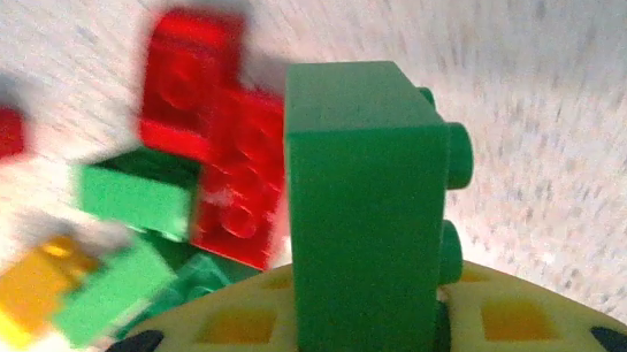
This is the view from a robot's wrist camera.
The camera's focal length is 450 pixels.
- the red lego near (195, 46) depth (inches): 6
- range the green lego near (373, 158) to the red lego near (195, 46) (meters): 0.13
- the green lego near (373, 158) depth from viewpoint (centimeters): 5
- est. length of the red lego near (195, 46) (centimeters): 6
